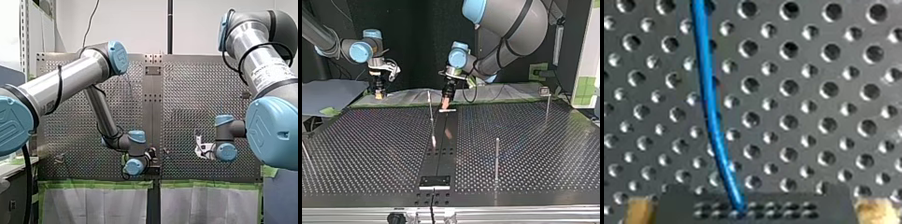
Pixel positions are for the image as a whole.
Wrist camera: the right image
When the spot at pixel <760, 162> and the connector located at <749, 222> are compared by camera distance, the farther is the spot at pixel <760, 162>.
The distance from the camera to the spot at pixel <730, 13> is 288 mm.
The spot at pixel <762, 35> appears at a camera distance of 291 mm.
The depth of the spot at pixel <900, 50> is 281 mm.
Between the connector located at <749, 222> and the spot at pixel <851, 13>, the distance is 185 mm.
The spot at pixel <782, 91> and the spot at pixel <760, 162> sit about 46 mm from each other.
